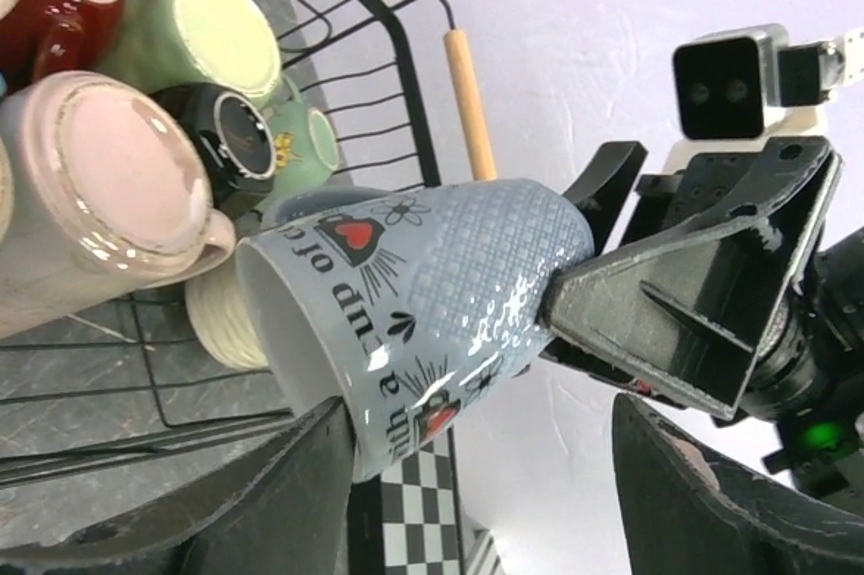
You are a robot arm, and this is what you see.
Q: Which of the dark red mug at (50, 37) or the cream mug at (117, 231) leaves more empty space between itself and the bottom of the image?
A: the dark red mug
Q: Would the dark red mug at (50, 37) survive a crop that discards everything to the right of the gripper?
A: yes
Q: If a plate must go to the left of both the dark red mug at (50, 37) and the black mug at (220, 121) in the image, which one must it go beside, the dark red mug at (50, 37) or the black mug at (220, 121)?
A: the dark red mug
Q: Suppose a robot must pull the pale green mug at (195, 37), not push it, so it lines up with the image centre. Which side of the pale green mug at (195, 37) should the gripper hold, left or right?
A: right
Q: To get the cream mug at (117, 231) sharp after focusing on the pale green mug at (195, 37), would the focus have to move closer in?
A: yes
